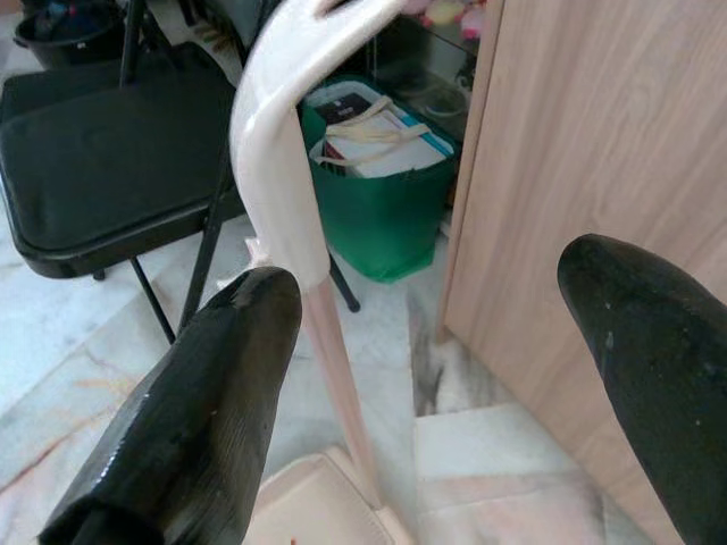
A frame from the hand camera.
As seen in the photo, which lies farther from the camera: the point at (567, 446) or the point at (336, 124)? point at (336, 124)
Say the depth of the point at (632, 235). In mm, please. 439
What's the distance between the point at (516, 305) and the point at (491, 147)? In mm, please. 241
